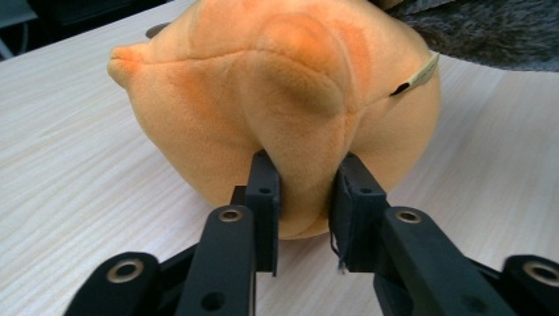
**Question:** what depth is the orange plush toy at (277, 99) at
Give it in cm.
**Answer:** 7.6

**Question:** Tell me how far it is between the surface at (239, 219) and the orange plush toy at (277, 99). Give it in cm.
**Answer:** 3.2

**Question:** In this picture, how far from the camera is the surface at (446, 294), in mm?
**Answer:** 49

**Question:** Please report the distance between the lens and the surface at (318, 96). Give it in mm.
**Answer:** 75

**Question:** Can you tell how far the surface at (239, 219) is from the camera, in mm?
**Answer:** 70

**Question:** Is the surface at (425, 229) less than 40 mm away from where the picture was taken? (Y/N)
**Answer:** N.

